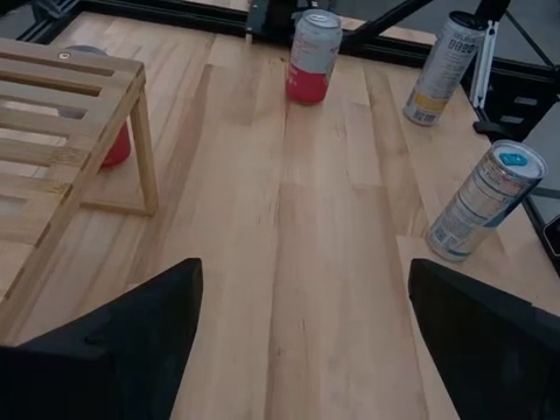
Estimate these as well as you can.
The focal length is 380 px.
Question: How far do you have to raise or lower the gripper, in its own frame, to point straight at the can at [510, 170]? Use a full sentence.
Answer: For the arm to point straight at the can at [510, 170], its up/down shift in the gripper's own frame is 2.3 centimetres down.

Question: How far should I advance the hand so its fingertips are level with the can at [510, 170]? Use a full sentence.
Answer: Along the gripper's pointing direction, the can at [510, 170] lies ahead of the fingertips by 23.1 centimetres.

